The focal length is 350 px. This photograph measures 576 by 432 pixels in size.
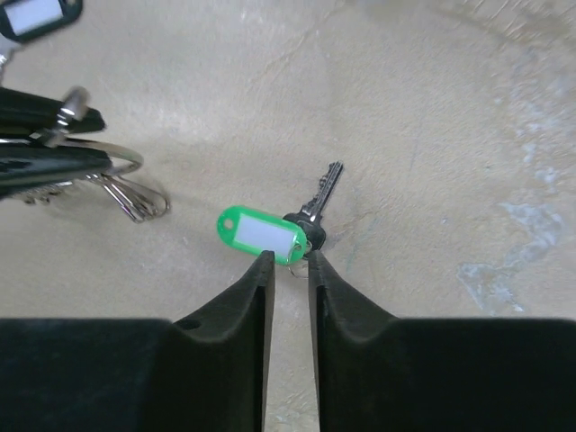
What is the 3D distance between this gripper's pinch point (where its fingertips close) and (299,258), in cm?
3.2

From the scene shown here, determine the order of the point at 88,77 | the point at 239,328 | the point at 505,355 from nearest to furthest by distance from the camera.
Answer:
the point at 505,355, the point at 239,328, the point at 88,77

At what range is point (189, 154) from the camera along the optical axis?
0.19m

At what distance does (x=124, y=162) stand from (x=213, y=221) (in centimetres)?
6.0

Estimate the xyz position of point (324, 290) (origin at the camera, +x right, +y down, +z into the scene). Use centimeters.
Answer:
(0.9, 1.9, 9.9)

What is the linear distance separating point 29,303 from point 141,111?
0.14m

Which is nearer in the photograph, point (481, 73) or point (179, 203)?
point (481, 73)

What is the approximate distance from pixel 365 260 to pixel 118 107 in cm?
15.5

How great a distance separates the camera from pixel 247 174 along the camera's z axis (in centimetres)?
18.5

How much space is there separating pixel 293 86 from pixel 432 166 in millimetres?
79

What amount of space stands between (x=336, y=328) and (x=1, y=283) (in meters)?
0.23

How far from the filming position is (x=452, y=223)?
6.88 inches

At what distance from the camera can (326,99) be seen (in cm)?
17.5

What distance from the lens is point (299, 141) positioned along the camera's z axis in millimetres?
179

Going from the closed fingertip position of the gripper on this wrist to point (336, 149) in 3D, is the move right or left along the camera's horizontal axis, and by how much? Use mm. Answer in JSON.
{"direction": "right", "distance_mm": 22}

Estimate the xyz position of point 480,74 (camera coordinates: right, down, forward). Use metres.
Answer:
(0.088, -0.069, 0.165)

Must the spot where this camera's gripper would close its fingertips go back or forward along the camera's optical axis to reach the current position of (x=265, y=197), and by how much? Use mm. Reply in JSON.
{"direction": "forward", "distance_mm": 35}

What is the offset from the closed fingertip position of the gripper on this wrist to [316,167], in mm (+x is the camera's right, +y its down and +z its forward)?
(12, -43, 30)

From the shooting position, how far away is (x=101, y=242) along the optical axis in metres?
0.20

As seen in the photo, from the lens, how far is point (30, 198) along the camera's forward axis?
0.20 meters

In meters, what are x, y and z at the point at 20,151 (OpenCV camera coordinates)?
(-0.073, -0.018, 0.093)

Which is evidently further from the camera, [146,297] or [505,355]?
[146,297]

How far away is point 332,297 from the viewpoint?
0.09m

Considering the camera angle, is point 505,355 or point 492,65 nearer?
point 505,355

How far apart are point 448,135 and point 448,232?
0.156 ft

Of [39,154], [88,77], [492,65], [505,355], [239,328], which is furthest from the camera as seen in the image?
[88,77]

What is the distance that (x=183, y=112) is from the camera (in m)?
0.18
